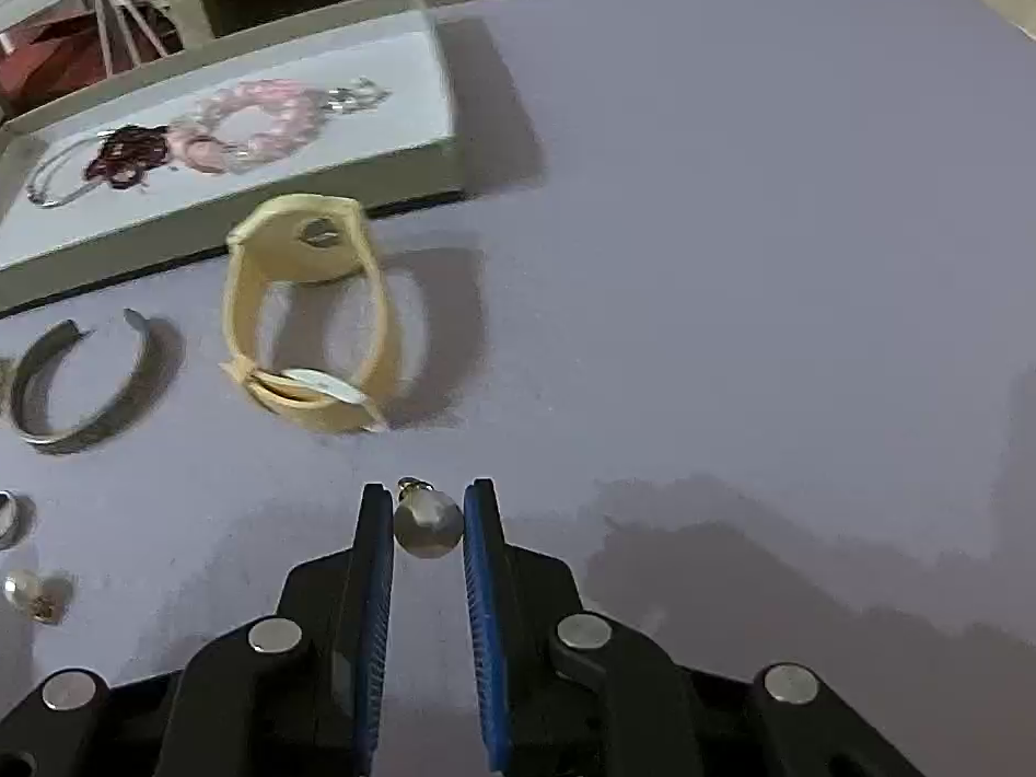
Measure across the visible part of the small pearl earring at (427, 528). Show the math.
Actual span ≈ 1.4 cm
Edge pixels: (423, 558), (433, 487)
Span in the image = √((433 - 423)² + (558 - 487)²) = 72 px
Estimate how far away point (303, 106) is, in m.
0.323
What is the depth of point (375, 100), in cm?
32.4
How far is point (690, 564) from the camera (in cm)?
14.8
